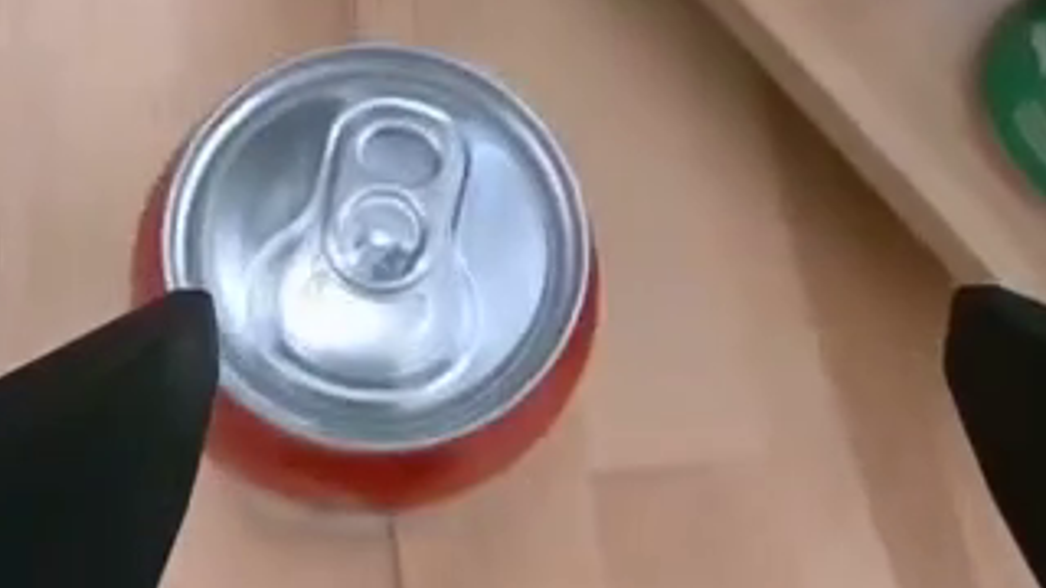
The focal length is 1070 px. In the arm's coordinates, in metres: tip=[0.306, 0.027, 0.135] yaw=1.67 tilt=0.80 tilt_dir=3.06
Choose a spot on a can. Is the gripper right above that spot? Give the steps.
Can: pixel (374, 276)
Where the gripper would land: (544, 377)
Offset right in the image ~ -0.022 m
Offset up in the image ~ 0.012 m
Image right, in the arm's axes = (cos(yaw), sin(yaw)) = (cos(1.67), sin(1.67)) = (-0.099, 0.995)
Image up, in the arm's axes = (-sin(yaw), cos(yaw)) = (-0.995, -0.099)
Move = offset right * image right + offset up * image up = -0.022 * (-0.099, 0.995) + 0.012 * (-0.995, -0.099) = (-0.010, -0.023) m
Target = tip + move = (0.306, 0.027) + (-0.010, -0.023) = (0.296, 0.004) m
Length of the move = sqrt((-0.010)**2 + (-0.023)**2) = 0.025 m
Lined up (within 0.02 m)? 0.025 >= 0.02, so no
